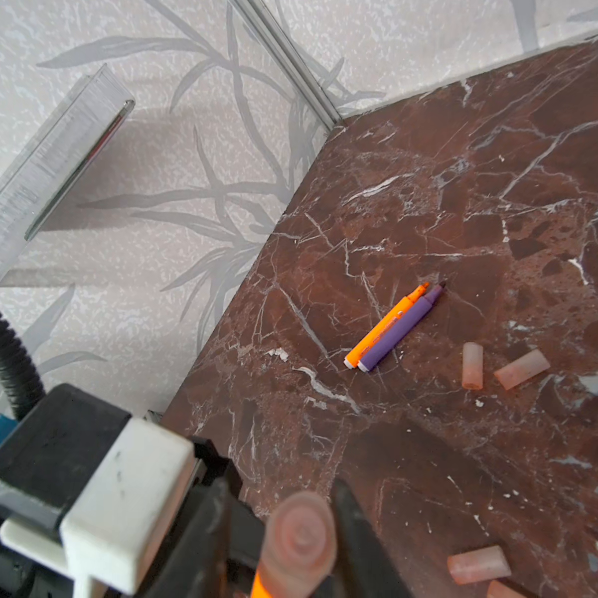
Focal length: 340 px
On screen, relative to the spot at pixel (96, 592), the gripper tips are higher.
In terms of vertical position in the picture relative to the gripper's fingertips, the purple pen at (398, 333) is further up.
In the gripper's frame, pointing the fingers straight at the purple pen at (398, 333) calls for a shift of 14 cm right and 10 cm down.
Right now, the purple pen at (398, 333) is 30 cm from the gripper tips.
